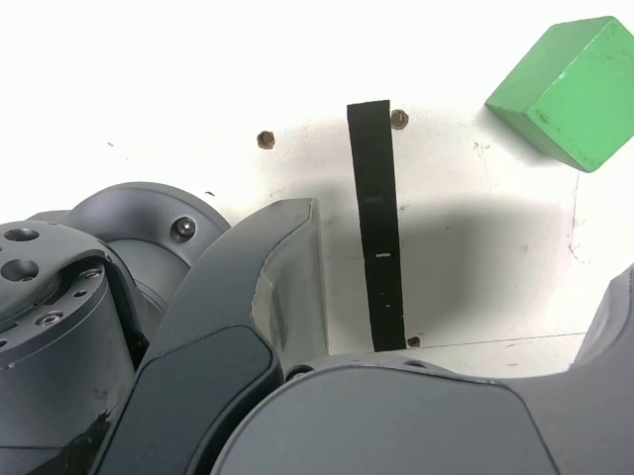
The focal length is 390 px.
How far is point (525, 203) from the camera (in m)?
0.199
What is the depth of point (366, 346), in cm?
24.1
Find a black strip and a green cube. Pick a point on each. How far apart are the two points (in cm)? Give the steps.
Black strip: pixel (369, 119), depth: about 18.2 cm
Green cube: pixel (567, 98), depth: about 14.0 cm
Offset across the image: about 6.7 cm
Depth offset = 18.2 - 14.0 = 4.2 cm
Straight-line distance = sqrt(offset across the image^2 + depth offset^2) = sqrt(6.7^2 + 4.2^2) = 7.9 cm
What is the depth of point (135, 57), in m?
0.173
